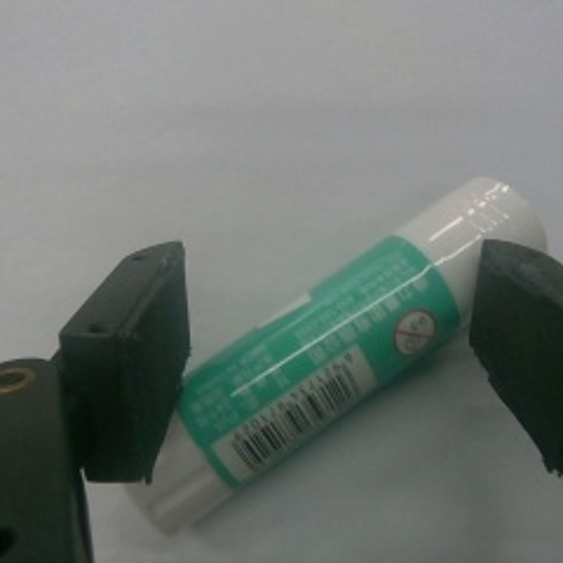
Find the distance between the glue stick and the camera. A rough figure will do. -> The glue stick is at a depth of 11 centimetres.
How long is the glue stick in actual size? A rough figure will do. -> Judging from the image, the glue stick is about 9 centimetres long.
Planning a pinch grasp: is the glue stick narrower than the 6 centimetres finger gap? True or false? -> True
